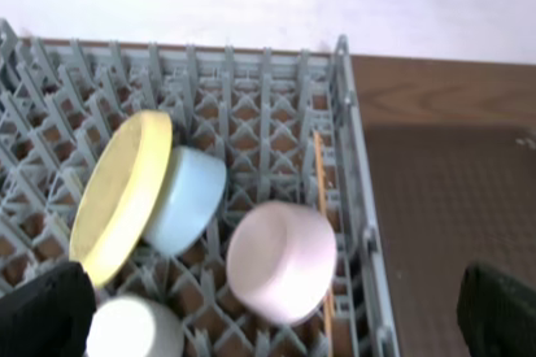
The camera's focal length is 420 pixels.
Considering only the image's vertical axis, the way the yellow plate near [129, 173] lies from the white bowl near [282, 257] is up.
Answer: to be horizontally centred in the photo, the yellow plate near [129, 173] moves right.
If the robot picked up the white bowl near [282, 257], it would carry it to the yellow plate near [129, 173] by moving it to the left in the frame.
